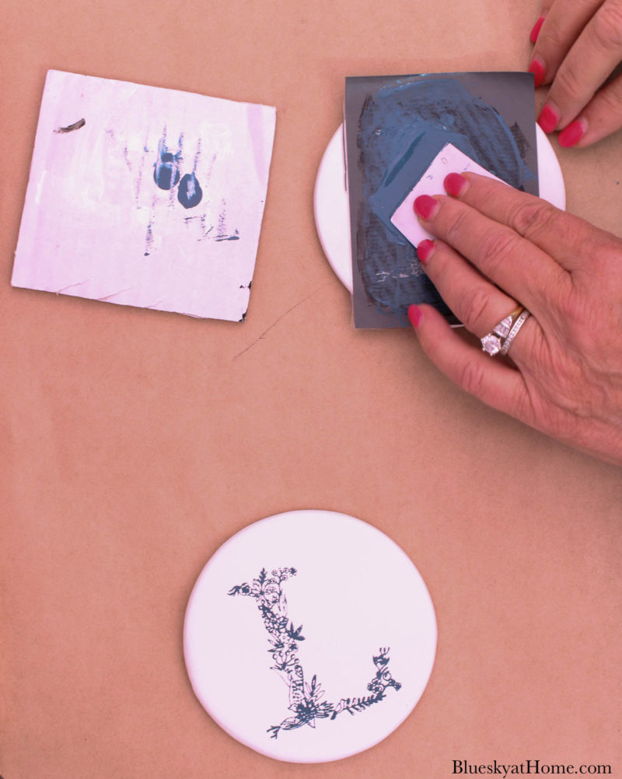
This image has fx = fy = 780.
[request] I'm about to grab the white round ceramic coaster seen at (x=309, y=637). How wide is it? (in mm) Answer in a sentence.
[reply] From the image, the width of the white round ceramic coaster seen at (x=309, y=637) is estimated at 101mm.
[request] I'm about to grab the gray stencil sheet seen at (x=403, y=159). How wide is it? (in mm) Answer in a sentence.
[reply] From the image, the width of the gray stencil sheet seen at (x=403, y=159) is estimated at 83mm.
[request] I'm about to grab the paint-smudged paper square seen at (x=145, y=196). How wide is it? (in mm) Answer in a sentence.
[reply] From the image, the width of the paint-smudged paper square seen at (x=145, y=196) is estimated at 96mm.
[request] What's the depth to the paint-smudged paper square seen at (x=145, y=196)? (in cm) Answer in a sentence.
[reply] The paint-smudged paper square seen at (x=145, y=196) lies at roughly 31.8cm from the camera.
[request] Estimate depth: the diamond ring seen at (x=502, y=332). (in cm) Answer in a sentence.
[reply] The z-distance from the camera to the diamond ring seen at (x=502, y=332) is 29.8cm.
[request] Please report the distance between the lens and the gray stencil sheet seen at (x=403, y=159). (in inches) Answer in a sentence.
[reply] From the lens, the gray stencil sheet seen at (x=403, y=159) is about 12.4in away.
